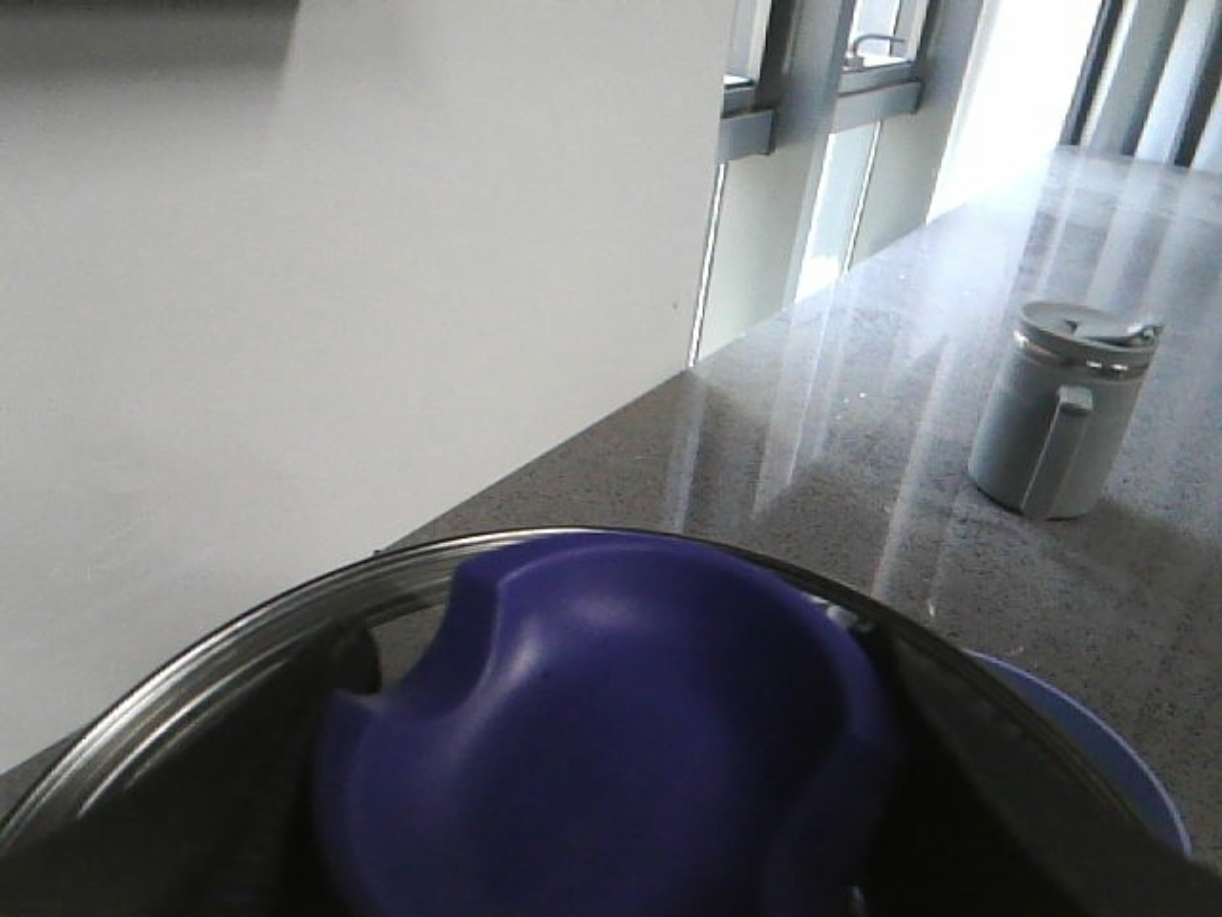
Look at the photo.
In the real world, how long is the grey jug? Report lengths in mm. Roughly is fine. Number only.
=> 141
